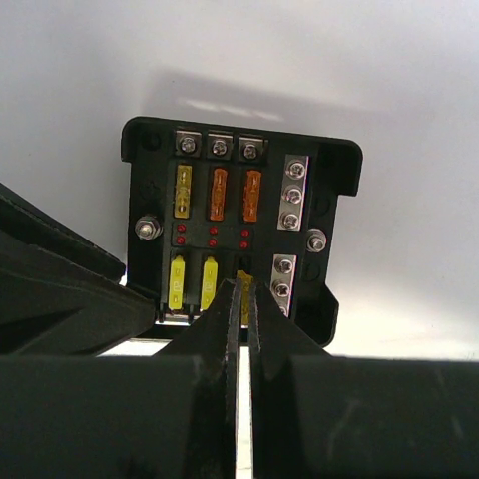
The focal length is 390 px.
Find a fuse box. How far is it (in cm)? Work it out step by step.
Position in the image: (329, 180)
Edge pixels: (129, 212), (331, 242)
Size in the image = sqrt((331 - 129)^2 + (242 - 212)^2) = 204 px
True size: about 7.9 cm
Depth = focal length * true size / size in the image = 390 * 7.9 / 204 = 15.1 cm
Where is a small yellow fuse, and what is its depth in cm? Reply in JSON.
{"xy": [243, 279], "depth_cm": 14.4}
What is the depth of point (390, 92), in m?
0.169
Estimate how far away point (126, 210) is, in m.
0.170
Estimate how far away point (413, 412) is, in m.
0.031
